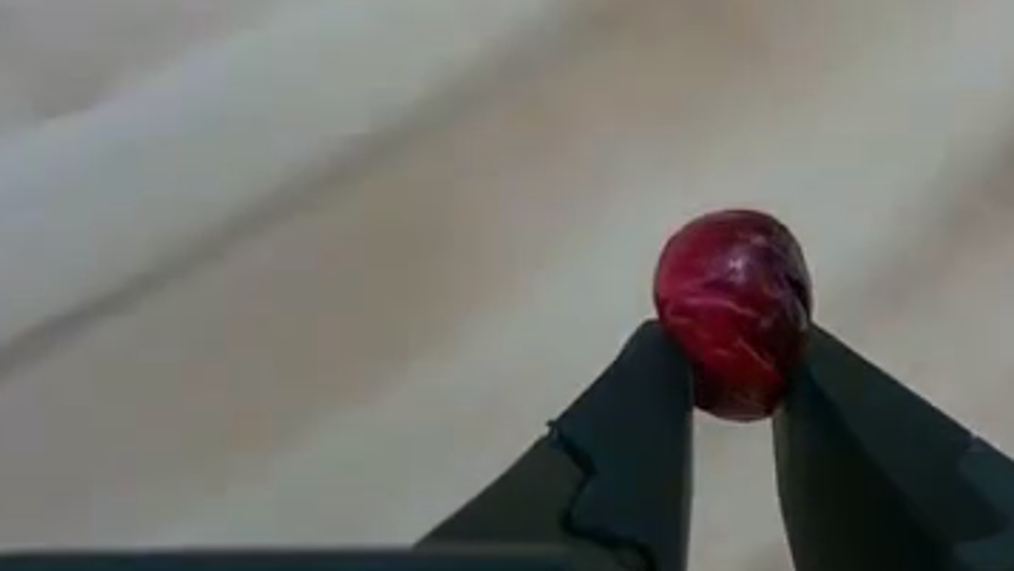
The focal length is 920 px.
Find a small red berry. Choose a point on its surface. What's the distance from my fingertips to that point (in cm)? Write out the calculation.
Where the fingertips would meet: pixel (729, 361), depth ≈ 11.0 cm
Small red berry: pixel (734, 288), depth ≈ 9.9 cm
Forward = object depth - fingertip depth = 9.9 - 11.0 = -1.1 cm
Right of the fingertips ≈ 0.0 cm
Down from the fingertips ≈ -1.0 cm
Total distance = √(forward² + right² + down²) = √((-1.1)² + 0.0² + (-1.0)²) = 1.5 cm
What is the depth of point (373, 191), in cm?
21.3
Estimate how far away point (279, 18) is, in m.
0.213
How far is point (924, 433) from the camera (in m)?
0.075
